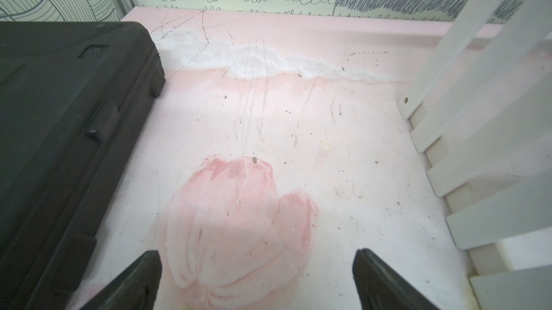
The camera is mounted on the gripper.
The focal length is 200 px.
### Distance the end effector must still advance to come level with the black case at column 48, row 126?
I'd say 5.2 centimetres.

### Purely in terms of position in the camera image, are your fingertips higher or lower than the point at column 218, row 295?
In the camera image, the fingertips appear higher than the point at column 218, row 295.

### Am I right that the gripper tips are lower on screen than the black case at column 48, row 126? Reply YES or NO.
YES.

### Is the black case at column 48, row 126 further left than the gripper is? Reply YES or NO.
YES

